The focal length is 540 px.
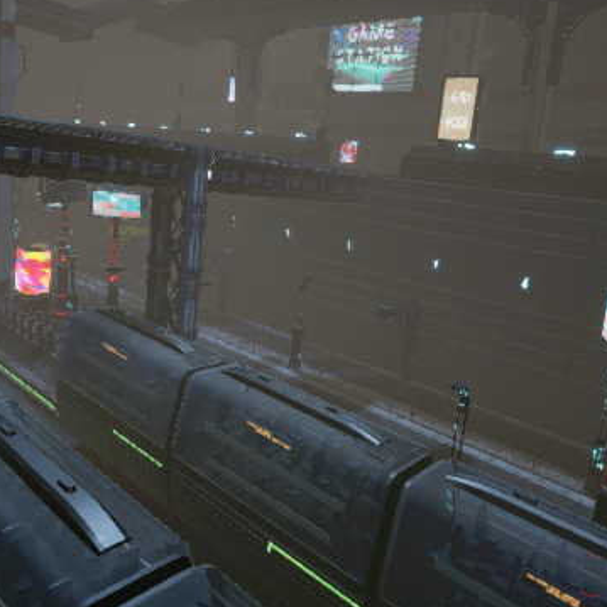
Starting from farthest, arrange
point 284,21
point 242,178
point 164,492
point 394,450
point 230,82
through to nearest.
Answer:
1. point 230,82
2. point 284,21
3. point 242,178
4. point 394,450
5. point 164,492

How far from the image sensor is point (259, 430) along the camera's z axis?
15.5m

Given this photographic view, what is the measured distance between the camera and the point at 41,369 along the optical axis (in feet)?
104

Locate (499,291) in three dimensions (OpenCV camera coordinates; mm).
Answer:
(10745, -679, 28307)

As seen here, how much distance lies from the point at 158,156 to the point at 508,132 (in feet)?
90.2

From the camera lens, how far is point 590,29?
32599 mm

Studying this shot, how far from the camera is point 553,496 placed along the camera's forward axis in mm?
21114

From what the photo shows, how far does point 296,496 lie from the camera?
56.4ft

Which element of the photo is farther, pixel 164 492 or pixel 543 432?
pixel 543 432

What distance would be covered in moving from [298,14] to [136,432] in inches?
1304

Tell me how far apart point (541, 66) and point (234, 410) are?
80.3 feet

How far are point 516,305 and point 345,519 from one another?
1680cm

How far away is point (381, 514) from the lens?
12.8 metres

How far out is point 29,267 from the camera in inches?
2101

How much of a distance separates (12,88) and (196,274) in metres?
24.9

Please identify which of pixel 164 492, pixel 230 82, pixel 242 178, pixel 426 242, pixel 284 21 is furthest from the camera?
pixel 230 82

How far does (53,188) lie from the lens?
3424 cm

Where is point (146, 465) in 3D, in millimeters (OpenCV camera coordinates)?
(-5186, 5448, 19607)

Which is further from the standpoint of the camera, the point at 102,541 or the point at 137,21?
the point at 137,21

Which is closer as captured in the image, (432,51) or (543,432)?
(543,432)

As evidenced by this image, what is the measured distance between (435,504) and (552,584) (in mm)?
4002

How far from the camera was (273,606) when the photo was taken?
16642mm

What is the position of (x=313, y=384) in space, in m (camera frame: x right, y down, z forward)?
(0.75, 4.46, 30.79)
